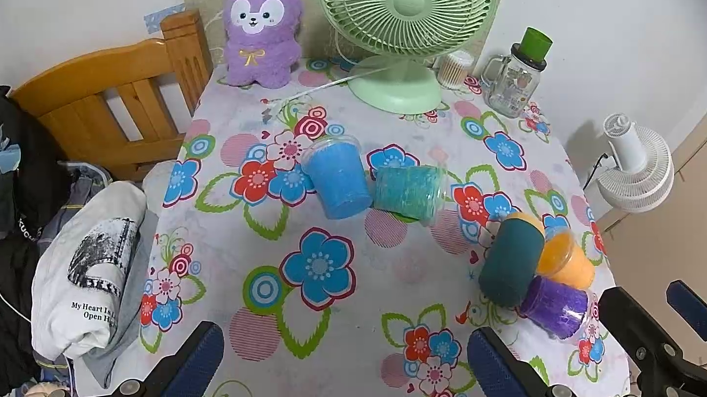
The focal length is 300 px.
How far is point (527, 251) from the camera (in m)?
0.306
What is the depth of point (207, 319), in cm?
30.1
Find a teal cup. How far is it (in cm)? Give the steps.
Position in the image: (409, 191)
Endpoints: (406, 217), (413, 166)
Apparent span = √((413 - 406)² + (217 - 166)²) = 51 px
Real span ≈ 6.1 cm
Depth = focal length · real span / apparent span = 300 · 6.1 / 51 = 35.9 cm
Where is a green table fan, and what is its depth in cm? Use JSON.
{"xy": [407, 10], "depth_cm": 26.4}
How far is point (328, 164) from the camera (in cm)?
33.1
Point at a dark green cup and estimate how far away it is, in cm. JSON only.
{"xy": [509, 265], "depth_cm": 30.2}
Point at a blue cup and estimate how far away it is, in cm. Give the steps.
Position in the image: (337, 184)
Endpoints: (312, 183), (364, 170)
Apparent span = √((364 - 312)² + (183 - 170)²) = 54 px
Real span ≈ 6.1 cm
Depth = focal length · real span / apparent span = 300 · 6.1 / 54 = 33.9 cm
